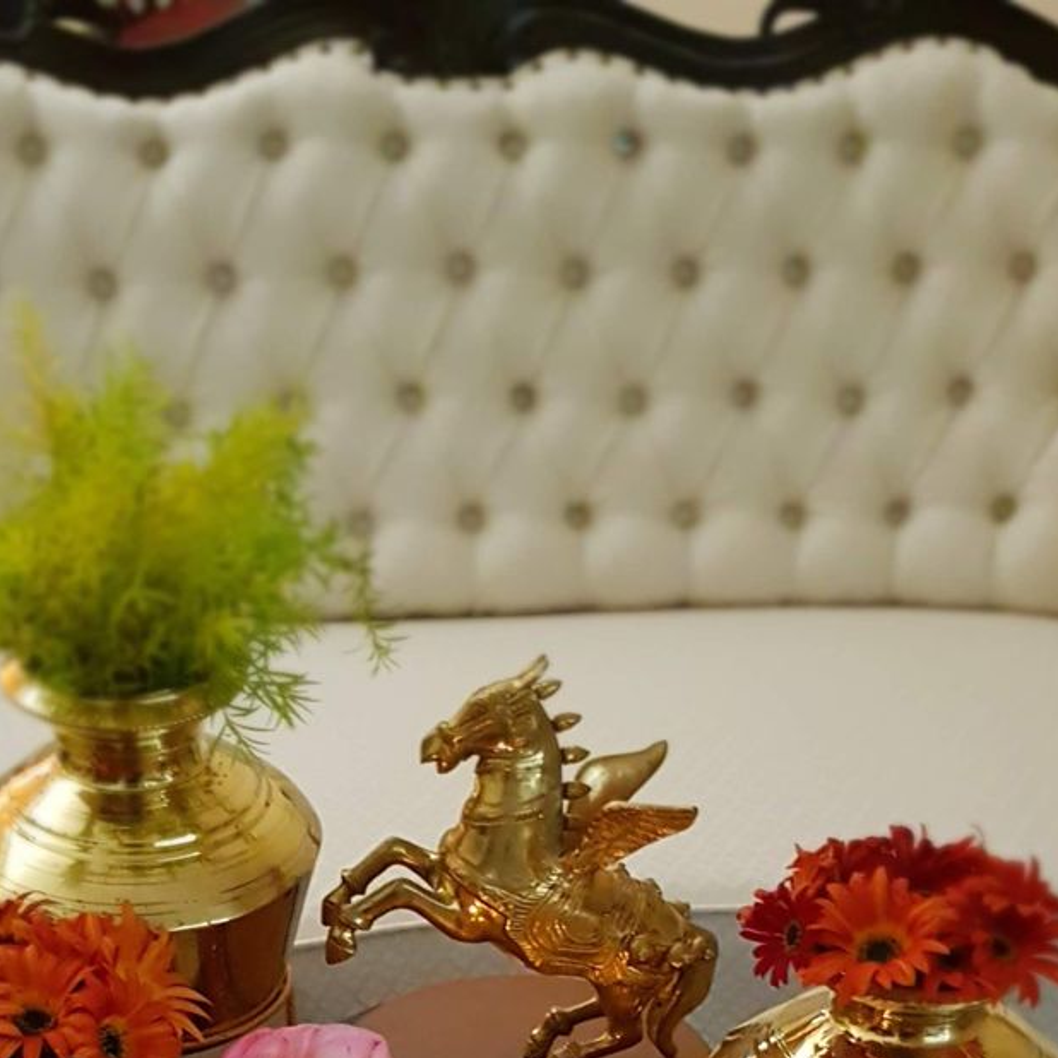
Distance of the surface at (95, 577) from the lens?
142.4 cm.
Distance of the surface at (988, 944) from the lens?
131.9 cm.
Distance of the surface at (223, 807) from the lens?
158.4 cm.
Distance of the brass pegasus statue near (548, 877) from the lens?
148.1 cm.
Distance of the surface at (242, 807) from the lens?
159.4 cm.
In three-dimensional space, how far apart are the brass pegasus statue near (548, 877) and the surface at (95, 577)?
28.0 cm.
